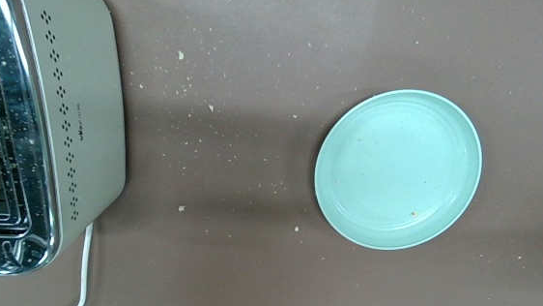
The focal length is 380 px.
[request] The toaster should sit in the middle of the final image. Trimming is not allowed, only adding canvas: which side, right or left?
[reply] left
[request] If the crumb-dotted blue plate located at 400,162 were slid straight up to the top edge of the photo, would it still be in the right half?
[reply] yes
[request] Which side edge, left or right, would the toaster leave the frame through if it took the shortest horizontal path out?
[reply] left
